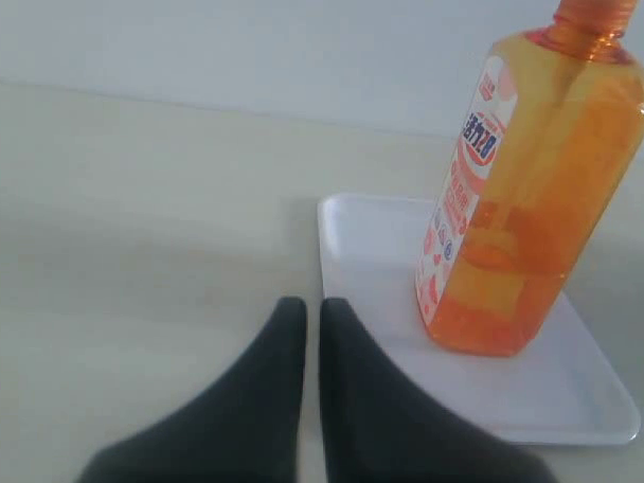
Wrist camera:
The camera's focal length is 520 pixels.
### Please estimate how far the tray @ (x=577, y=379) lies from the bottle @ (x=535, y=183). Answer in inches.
6.0 inches

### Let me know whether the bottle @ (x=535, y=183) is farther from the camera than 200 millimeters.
Yes

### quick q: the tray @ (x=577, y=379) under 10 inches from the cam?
No

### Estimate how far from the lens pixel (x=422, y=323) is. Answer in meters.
0.390 meters

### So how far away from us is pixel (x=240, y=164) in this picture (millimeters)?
551 millimeters

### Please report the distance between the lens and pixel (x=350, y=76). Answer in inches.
24.8 inches

